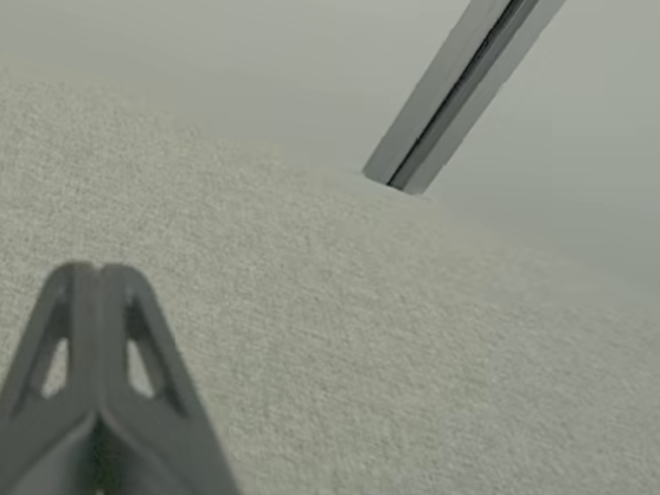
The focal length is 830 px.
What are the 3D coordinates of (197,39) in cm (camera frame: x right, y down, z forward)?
(-11.0, -17.7, 69.3)

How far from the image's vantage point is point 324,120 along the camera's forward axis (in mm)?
752

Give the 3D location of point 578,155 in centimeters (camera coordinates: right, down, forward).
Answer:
(21.3, -8.2, 80.1)

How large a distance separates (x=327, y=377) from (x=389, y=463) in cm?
3.5

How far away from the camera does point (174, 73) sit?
70.7cm

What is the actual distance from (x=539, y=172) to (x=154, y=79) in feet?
1.173

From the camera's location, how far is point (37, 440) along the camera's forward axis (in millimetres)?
72

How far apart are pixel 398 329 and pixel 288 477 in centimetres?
10.6

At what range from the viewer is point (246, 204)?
0.358 meters

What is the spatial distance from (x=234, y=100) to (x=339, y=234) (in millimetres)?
380

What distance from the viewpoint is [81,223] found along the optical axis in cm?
28.4

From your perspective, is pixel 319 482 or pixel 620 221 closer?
pixel 319 482

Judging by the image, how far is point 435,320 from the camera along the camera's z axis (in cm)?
34.9

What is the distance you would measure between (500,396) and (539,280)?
133 mm

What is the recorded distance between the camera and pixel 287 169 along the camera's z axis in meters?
0.421

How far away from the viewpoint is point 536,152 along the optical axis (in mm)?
797

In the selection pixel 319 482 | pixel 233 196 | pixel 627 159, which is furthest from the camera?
pixel 627 159

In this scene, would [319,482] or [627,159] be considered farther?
[627,159]

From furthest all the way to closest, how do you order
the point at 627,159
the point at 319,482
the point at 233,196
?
the point at 627,159 → the point at 233,196 → the point at 319,482

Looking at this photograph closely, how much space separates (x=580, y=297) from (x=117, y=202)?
24.9cm

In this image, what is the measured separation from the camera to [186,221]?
319mm

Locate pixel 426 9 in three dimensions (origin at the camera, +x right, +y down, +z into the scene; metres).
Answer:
(0.076, -0.194, 0.706)

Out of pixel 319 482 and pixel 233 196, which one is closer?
pixel 319 482
